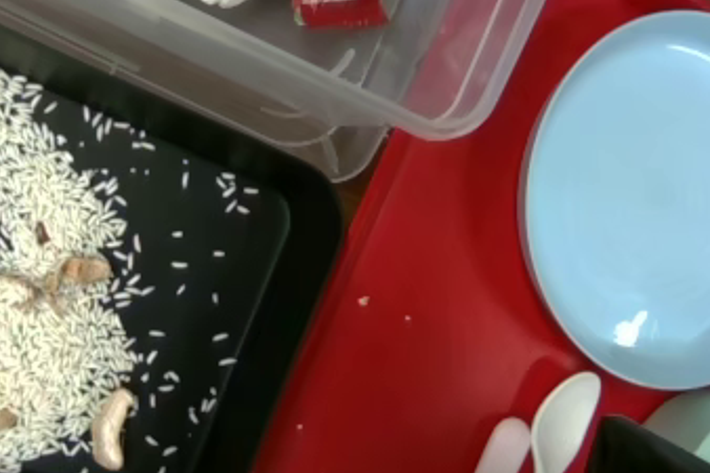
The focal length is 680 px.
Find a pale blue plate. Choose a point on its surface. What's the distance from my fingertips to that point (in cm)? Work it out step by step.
Where the fingertips would meet: at (254, 454), depth: about 9.5 cm
Pale blue plate: at (677, 177), depth: about 35.3 cm
Forward = object depth - fingertip depth = 35.3 - 9.5 = 25.8 cm
Right of the fingertips: about 21.8 cm
Down from the fingertips: about -5.2 cm
Straight-line distance = sqrt(forward^2 + right^2 + down^2) = sqrt(25.8^2 + 21.8^2 + (-5.2)^2) = 34.2 cm
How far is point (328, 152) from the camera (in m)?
0.304
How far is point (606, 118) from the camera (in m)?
0.341
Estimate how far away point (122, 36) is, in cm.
27.8
